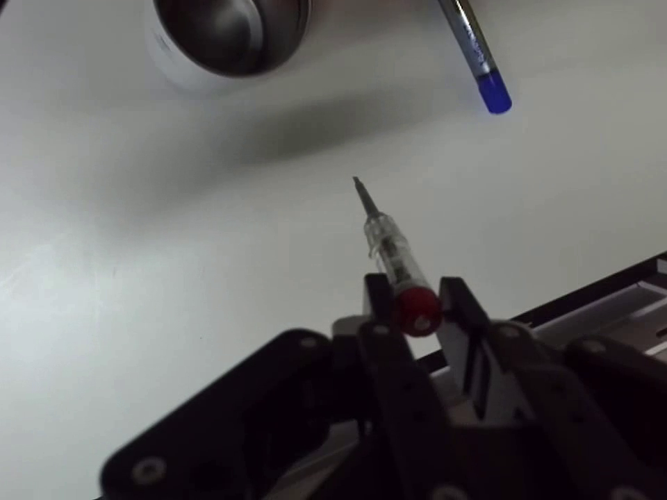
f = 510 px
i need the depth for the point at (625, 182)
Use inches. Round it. 21 inches
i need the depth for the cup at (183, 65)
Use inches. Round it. 11 inches
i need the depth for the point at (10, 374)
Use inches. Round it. 13 inches
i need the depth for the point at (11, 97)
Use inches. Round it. 12 inches
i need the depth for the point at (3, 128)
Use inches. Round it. 12 inches
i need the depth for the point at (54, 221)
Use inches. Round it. 13 inches
